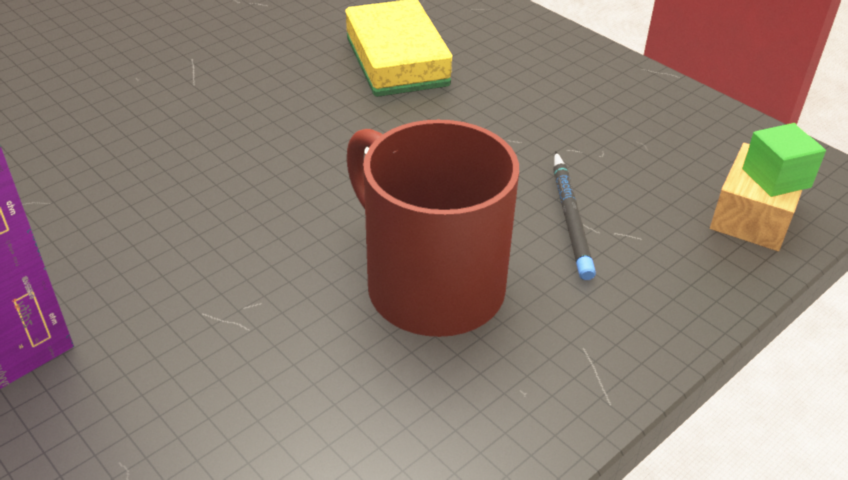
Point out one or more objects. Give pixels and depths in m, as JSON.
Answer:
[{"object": "cube", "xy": [783, 159], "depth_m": 0.486}, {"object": "pen", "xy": [573, 220], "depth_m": 0.520}]

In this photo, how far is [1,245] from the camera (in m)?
0.393

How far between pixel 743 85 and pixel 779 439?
820 mm

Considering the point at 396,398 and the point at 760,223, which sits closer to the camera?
the point at 396,398

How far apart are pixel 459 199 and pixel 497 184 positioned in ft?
0.110

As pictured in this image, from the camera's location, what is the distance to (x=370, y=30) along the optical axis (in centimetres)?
64.7

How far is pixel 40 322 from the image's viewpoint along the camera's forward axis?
1.408 ft

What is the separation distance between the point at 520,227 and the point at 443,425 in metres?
0.151

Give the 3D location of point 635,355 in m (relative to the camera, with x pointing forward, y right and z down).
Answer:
(0.456, 0.108, 0.059)

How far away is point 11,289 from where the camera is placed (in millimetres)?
408

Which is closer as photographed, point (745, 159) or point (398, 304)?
point (398, 304)

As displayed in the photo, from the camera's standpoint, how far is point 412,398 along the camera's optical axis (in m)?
0.433

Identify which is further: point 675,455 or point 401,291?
point 675,455

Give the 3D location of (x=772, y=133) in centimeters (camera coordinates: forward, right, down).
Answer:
(50.3, 19.6, -6.0)

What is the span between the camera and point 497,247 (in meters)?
0.438

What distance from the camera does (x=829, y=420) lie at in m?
1.489

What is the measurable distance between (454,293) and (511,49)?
0.300 metres

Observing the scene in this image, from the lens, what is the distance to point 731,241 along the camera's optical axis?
523mm
